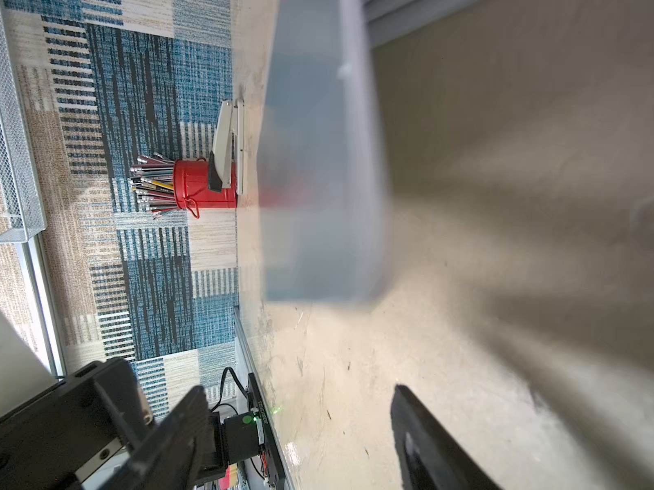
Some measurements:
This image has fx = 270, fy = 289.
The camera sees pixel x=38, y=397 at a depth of 14.9 centimeters.
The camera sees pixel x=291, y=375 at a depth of 31.8 centimeters.
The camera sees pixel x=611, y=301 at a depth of 7.7 centimeters.
